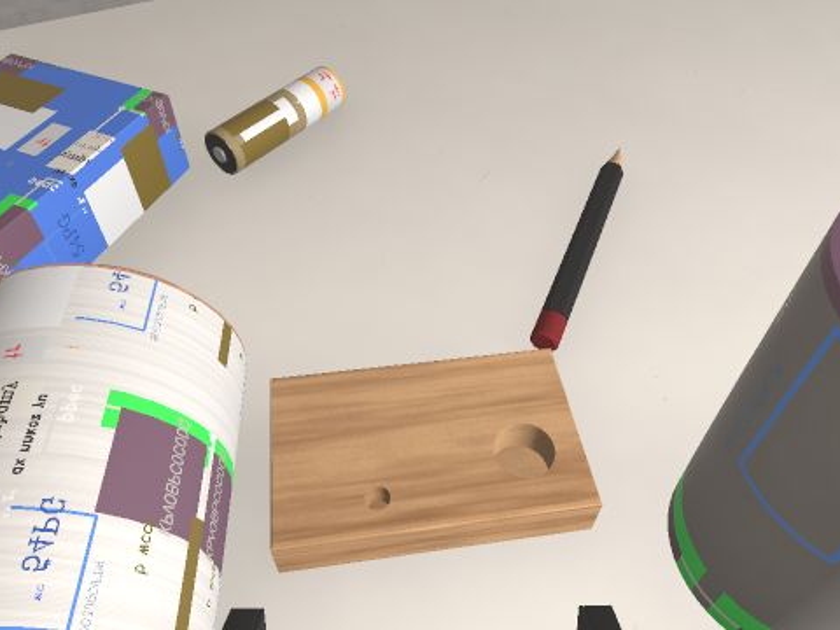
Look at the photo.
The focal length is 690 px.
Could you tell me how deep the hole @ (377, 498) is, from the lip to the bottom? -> 9mm
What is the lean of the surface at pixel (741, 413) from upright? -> 0 deg
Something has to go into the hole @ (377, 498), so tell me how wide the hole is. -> 7mm
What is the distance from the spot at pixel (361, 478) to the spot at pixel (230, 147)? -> 168mm
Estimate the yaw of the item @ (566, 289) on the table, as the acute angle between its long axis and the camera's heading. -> 23 deg
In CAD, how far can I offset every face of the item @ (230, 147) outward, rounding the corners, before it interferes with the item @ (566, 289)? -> 128mm
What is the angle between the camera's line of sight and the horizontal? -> 49 deg
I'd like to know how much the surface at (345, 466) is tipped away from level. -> 0 deg
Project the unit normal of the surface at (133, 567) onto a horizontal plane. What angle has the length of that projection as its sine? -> 49 deg
